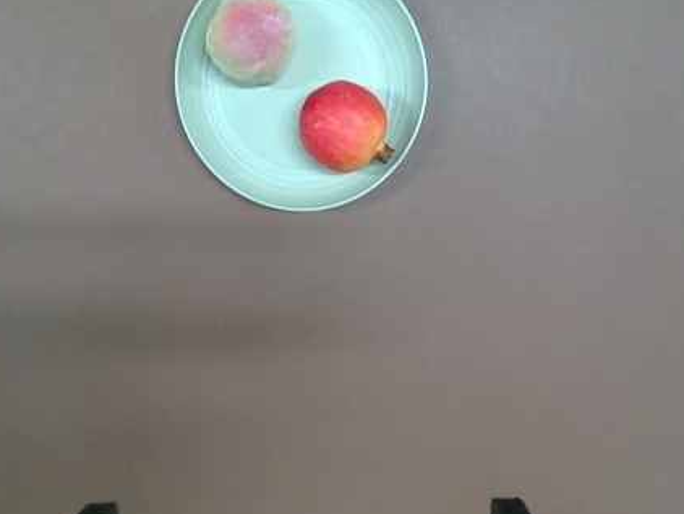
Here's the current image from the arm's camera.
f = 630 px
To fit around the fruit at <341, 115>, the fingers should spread 0.074 m.
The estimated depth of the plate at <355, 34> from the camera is 0.566 m.
